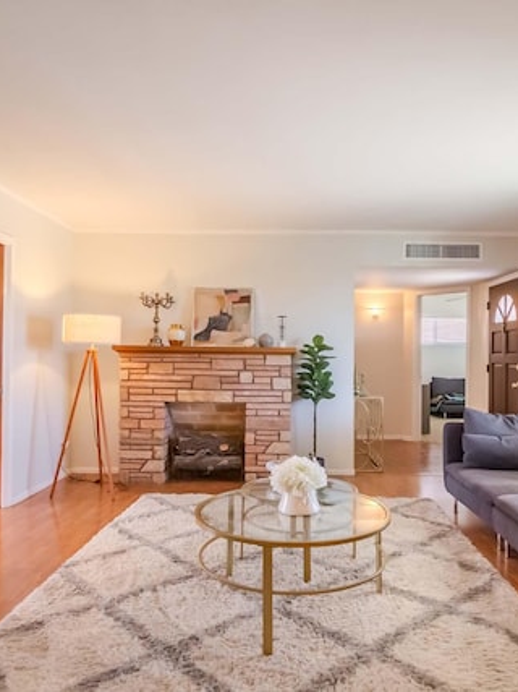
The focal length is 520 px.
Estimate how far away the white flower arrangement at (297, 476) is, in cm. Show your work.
Edge pixels: (268, 477), (327, 474)
Physical span ≈ 29.9 cm
Apparent span = √((327 - 268)² + (477 - 474)²) = 59 px
Depth = focal length · physical span / apparent span = 520 · 29.9 / 59 = 263.5 cm
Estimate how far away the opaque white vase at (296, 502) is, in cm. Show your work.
Edge pixels: (277, 506), (319, 501)
Physical span ≈ 21.2 cm
Apparent span = √((319 - 277)² + (506 - 501)²) = 42 px
Depth = focal length · physical span / apparent span = 520 · 21.2 / 42 = 262.5 cm
